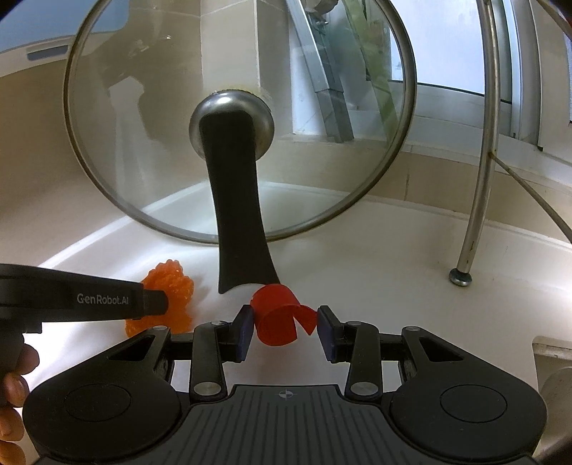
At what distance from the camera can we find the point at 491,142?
0.167 m

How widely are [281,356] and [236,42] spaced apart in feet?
1.242

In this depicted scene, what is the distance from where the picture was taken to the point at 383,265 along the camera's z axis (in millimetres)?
275

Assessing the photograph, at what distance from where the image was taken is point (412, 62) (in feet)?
0.558

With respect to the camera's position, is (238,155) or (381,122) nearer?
(238,155)

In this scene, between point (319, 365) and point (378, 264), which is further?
point (378, 264)

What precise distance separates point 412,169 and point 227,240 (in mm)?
213

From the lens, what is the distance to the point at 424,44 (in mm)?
299

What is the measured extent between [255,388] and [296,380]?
121mm

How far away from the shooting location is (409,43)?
0.157 meters

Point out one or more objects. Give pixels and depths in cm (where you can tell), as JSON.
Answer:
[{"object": "white counter", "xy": [375, 258], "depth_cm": 28.8}, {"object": "black handle", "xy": [240, 215], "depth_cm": 20.2}, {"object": "curled red plastic scrap", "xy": [277, 317], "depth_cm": 13.6}, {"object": "chrome rack leg", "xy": [472, 222], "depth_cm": 21.0}, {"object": "glass pot lid", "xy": [143, 107]}]

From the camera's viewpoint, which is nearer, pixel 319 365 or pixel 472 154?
pixel 319 365

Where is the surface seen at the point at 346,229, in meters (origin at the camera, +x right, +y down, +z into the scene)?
(0.079, -0.021, 0.320)

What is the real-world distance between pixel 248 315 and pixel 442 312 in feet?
0.594

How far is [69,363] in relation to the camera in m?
0.160

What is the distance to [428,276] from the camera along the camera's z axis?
0.825 ft

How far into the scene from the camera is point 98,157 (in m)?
0.227

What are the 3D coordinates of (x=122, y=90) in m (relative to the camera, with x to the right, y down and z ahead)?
(-0.183, -0.180, 0.230)
